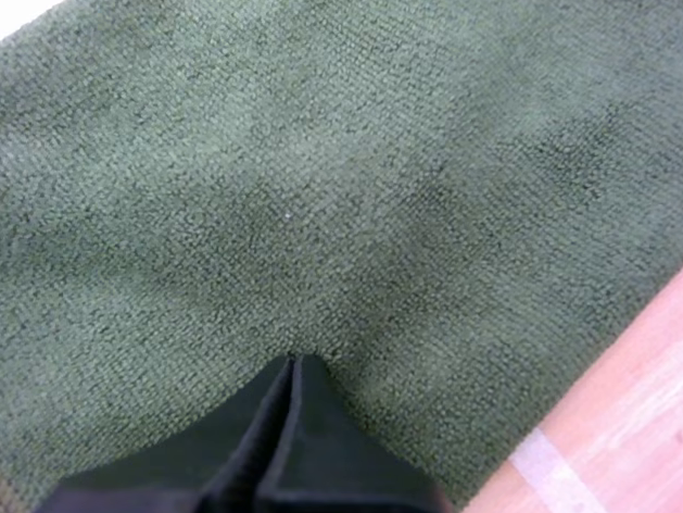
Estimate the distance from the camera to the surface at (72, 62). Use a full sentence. Along the camera's viewing axis, the surface at (72, 62) is 12.6 cm out.
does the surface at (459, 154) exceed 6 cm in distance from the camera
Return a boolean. True
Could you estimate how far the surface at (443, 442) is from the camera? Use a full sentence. Judging by eye, the surface at (443, 442) is 10.7 cm from the camera.
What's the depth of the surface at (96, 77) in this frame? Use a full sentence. Judging by eye, the surface at (96, 77) is 12.6 cm from the camera.
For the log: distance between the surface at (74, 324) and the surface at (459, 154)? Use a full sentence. The real-world distance between the surface at (74, 324) and the surface at (459, 154) is approximately 12.0 cm.
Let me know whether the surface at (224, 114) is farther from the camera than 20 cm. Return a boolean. False
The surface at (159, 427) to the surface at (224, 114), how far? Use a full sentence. The distance from the surface at (159, 427) to the surface at (224, 114) is 9.0 cm.
